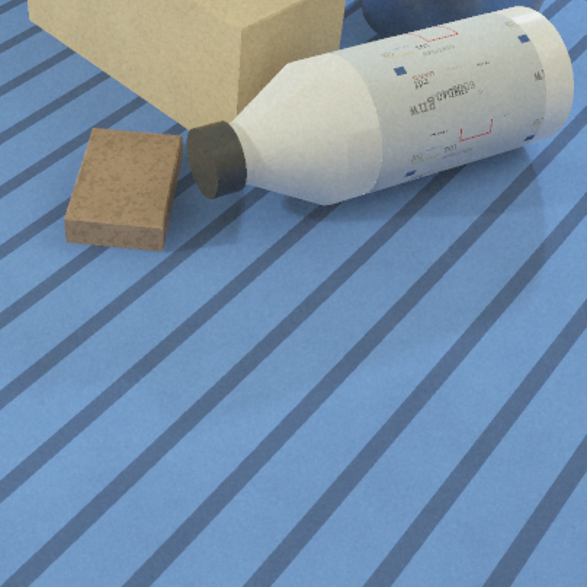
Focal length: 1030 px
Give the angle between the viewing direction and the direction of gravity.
about 44°
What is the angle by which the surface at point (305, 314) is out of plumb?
about 90°
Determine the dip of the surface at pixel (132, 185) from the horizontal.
about 0°
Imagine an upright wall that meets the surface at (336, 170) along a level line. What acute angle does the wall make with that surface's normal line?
about 85°
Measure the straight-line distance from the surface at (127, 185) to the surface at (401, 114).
about 11.7 cm
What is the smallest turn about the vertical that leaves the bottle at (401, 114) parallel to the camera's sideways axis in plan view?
about 29°
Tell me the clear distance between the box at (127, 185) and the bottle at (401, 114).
about 1.0 cm
